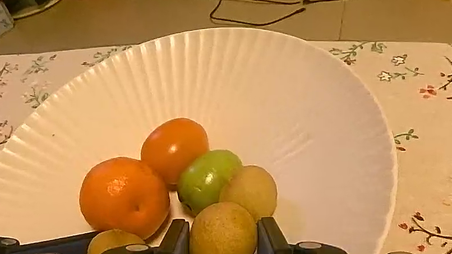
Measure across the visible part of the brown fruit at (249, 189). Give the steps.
Real size ≈ 2.3 cm
Edge pixels: (231, 178), (276, 205)
Size in pixels = √((276 − 231)² + (205 − 178)²) = 52 px
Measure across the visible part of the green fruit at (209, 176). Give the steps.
Real size ≈ 3.3 cm
Edge pixels: (183, 204), (233, 153)
Size in pixels = √((233 − 183)² + (204 − 153)²) = 71 px
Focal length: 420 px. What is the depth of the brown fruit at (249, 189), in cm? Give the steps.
Distance from the camera = focal length × real size / size in pixels = 420 × 2.3 / 52 = 18.6 cm
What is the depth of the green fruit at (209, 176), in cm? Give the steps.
Distance from the camera = focal length × real size / size in pixels = 420 × 3.3 / 71 = 19.5 cm
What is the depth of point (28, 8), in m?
1.361
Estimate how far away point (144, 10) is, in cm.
113.6
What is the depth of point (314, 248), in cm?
9.8
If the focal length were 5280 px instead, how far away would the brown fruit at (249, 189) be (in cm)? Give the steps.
Distance from the camera = focal length × real size / size in pixels = 5280 × 2.3 / 52 = 233.5 cm
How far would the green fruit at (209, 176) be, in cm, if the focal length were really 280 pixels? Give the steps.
Distance from the camera = focal length × real size / size in pixels = 280 × 3.3 / 71 = 13.0 cm
